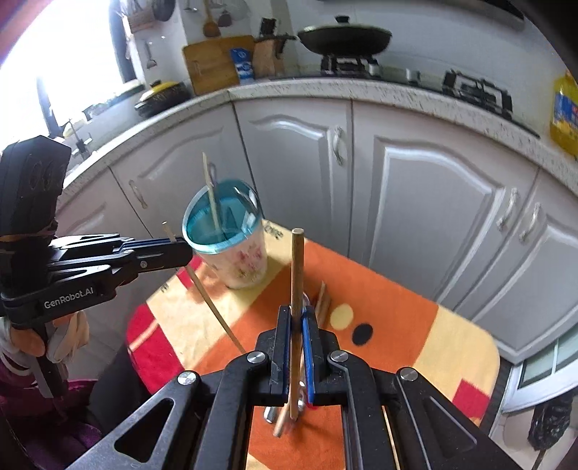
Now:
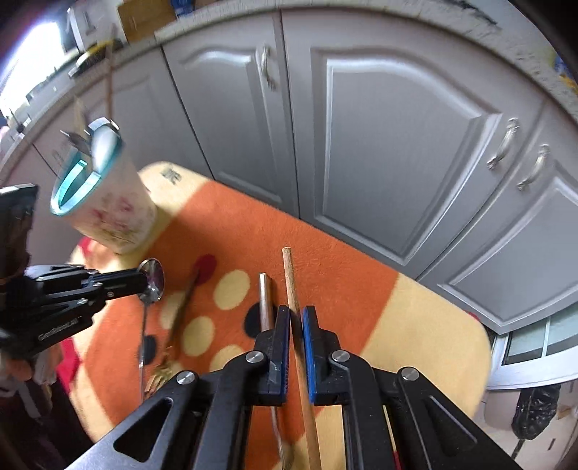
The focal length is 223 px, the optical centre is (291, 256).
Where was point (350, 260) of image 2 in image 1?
[411, 299]
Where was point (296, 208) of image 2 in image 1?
hidden
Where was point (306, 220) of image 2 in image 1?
hidden
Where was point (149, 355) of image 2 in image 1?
hidden
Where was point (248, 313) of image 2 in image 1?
[354, 331]
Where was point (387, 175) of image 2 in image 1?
[424, 238]
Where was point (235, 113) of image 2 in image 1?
[301, 177]
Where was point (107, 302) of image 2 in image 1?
[224, 325]
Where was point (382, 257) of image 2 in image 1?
hidden
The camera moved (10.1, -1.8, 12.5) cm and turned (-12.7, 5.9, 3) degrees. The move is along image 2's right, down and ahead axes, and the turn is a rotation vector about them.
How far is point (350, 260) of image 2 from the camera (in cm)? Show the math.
In image 1: (411, 299)
Lens distortion: too large to triangulate
Depth by eye ≈ 21.1 cm
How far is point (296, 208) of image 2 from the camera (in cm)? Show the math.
In image 1: hidden, so can't triangulate
Depth by eye ≈ 74.6 cm
